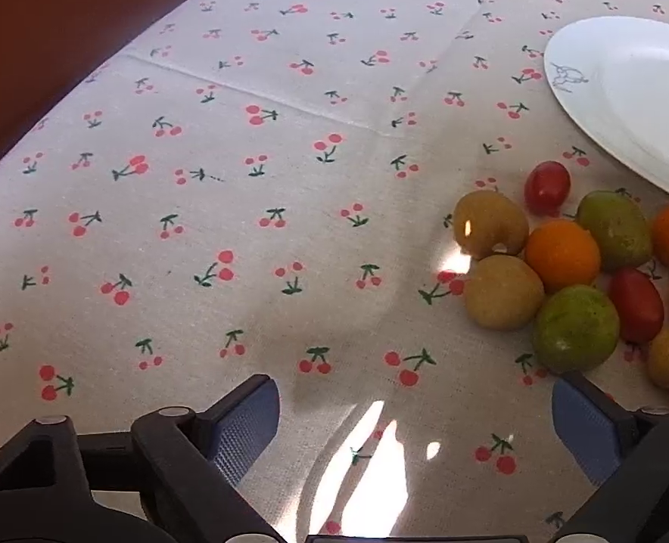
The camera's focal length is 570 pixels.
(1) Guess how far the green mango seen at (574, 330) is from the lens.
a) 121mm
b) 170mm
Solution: b
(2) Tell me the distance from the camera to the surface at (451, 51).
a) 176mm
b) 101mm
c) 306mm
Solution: c
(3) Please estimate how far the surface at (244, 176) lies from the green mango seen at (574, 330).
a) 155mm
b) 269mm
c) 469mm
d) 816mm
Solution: a
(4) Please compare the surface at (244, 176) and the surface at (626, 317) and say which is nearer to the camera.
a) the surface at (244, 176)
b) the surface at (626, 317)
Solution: b
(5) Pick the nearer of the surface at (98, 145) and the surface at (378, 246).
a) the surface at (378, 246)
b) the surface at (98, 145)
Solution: a
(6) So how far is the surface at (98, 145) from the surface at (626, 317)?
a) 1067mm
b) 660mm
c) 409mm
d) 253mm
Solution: d
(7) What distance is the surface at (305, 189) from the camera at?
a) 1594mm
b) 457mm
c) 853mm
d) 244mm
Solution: d
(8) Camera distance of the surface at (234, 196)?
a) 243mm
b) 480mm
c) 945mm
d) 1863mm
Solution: a
